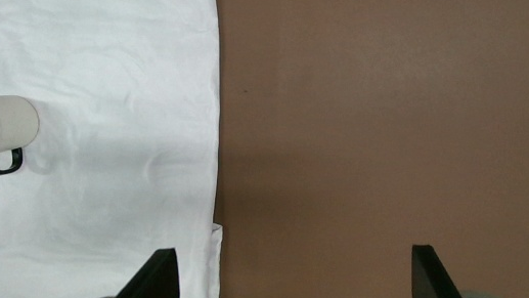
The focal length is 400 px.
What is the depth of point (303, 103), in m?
0.640
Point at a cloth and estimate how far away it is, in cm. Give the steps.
Pixel: (111, 50)
Edges: (25, 154), (217, 154)
Apparent span = 217 - 25 = 192 px
True span ≈ 31.9 cm
Depth = focal length × true span / apparent span = 400 × 31.9 / 192 = 66.5 cm
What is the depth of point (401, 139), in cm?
63.7
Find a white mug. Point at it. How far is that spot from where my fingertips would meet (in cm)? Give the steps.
Where the fingertips would meet: pixel (295, 253), depth ≈ 16.4 cm
White mug: pixel (15, 122), depth ≈ 59.6 cm
Ahead = object depth - fingertip depth = 59.6 - 16.4 = 43.2 cm
Right of the fingertips ≈ -45.5 cm
Down from the fingertips ≈ -4.0 cm
Straight-line distance = √(ahead² + right² + down²) = √(43.2² + (-45.5)² + (-4.0)²) = 62.9 cm
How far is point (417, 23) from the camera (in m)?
0.633
